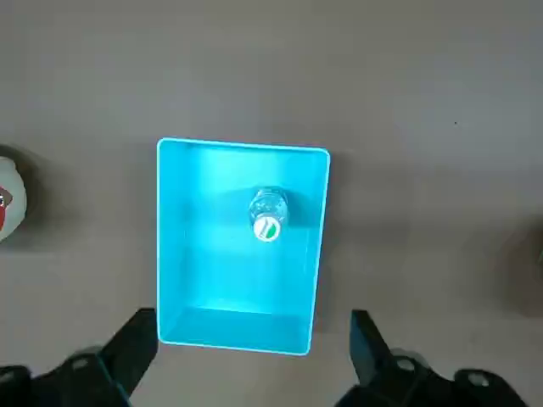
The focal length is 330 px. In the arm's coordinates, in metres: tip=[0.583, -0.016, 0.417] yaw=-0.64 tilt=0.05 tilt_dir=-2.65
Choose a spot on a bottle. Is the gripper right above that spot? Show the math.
Bottle: at (270, 214)
Where the gripper would land: (274, 209)
Gap right in the picture ≈ -0.006 m
Gap up in the picture ≈ -0.004 m
Picture right, in the arm's axes = (cos(yaw), sin(yaw)) = (cos(-0.64), sin(-0.64)) = (0.802, -0.597)
Picture up, in the arm's axes = (-sin(yaw), cos(yaw)) = (0.597, 0.802)
Move = gap right × picture right + gap up × picture up = -0.006 × (0.802, -0.597) + (-0.004) × (0.597, 0.802) = (-0.007, 0.000) m
Goal = tip + move = (0.583, -0.016) + (-0.007, 0.000) = (0.576, -0.016) m
Length of the move = √((-0.007)² + 0.000²) = 0.007 m
Lined up (within 0.02 m)? 0.007 < 0.02, so yes
